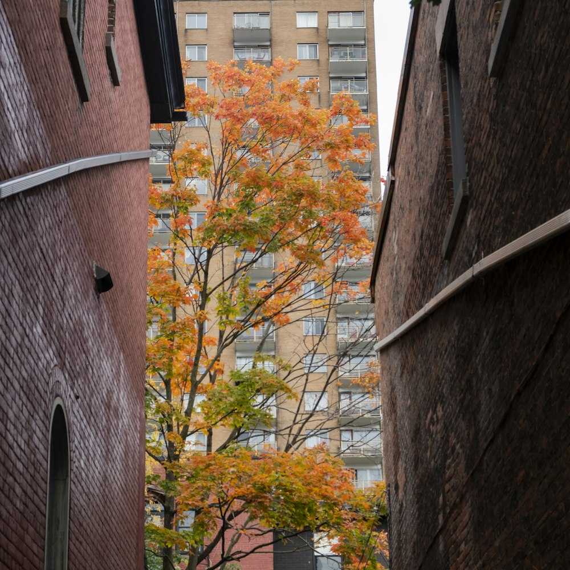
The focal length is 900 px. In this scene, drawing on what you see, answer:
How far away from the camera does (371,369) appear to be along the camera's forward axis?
139ft

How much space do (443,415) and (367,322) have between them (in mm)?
41342

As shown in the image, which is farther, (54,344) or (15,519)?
(54,344)

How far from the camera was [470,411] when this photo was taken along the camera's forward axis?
8148 millimetres

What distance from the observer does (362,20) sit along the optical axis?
5694cm

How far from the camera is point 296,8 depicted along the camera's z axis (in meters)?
56.7

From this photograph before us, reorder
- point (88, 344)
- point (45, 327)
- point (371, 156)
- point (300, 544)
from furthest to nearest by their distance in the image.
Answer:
point (371, 156), point (300, 544), point (88, 344), point (45, 327)

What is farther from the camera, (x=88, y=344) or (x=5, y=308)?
(x=88, y=344)

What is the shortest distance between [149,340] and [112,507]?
7.47 m

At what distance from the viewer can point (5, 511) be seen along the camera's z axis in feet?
19.9

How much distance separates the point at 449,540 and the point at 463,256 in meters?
3.04

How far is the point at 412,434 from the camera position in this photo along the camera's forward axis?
12.1m

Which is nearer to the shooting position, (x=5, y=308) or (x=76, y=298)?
(x=5, y=308)

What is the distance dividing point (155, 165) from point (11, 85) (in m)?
48.3

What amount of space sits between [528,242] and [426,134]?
5346 mm

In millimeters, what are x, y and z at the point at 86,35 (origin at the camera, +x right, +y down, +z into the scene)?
(-2015, -2537, 9141)

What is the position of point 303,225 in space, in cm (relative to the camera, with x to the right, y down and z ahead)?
(40, -128, 1933)

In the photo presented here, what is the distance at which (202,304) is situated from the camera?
60.2ft

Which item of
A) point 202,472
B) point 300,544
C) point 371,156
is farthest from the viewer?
point 371,156

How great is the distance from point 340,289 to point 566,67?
17.6 metres

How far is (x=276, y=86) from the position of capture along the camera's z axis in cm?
2231

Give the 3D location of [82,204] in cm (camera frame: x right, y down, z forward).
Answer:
(-198, -78, 878)

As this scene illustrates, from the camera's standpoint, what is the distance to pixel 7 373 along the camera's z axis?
20.2 ft
